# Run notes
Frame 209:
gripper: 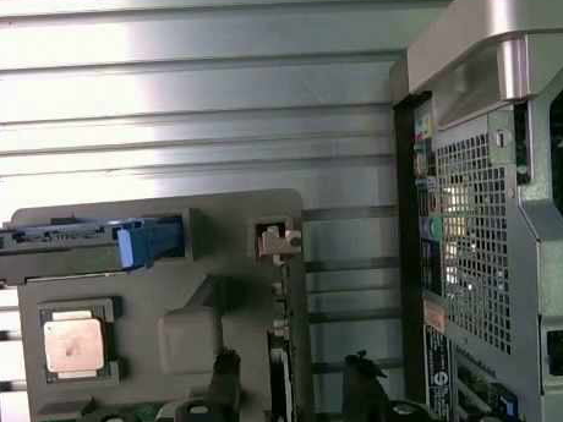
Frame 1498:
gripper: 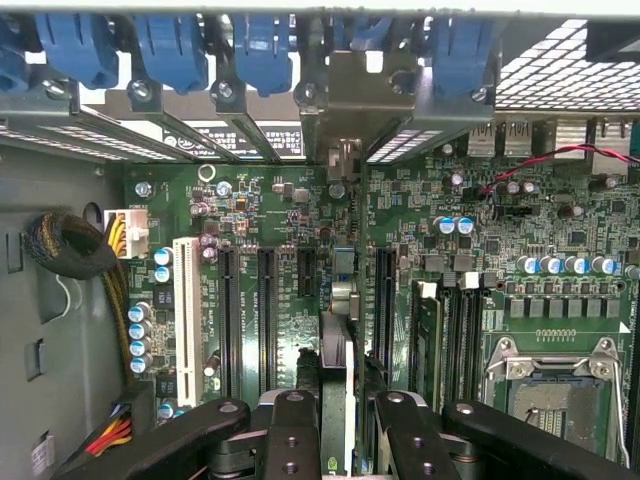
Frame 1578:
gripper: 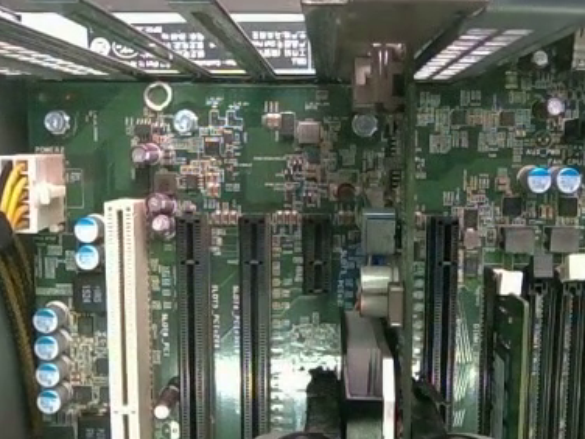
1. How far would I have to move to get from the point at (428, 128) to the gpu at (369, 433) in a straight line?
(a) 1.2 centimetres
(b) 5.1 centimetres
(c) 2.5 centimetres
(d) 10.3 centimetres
d
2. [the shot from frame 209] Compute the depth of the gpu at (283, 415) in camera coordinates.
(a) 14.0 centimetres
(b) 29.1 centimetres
b
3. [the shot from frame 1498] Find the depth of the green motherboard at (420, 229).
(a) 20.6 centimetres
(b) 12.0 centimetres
a
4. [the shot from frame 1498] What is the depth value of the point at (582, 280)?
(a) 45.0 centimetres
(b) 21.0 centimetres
b
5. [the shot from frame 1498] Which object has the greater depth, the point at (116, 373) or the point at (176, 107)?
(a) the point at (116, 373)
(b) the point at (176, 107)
a
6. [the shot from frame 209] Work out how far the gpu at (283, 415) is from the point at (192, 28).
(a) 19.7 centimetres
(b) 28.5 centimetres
b
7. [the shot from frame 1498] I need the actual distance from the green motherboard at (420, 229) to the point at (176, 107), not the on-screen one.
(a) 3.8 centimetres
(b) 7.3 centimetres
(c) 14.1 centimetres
c
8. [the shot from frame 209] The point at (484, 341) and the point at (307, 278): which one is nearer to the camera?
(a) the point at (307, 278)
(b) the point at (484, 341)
b
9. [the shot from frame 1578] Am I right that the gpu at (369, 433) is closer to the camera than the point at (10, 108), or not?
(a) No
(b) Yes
b
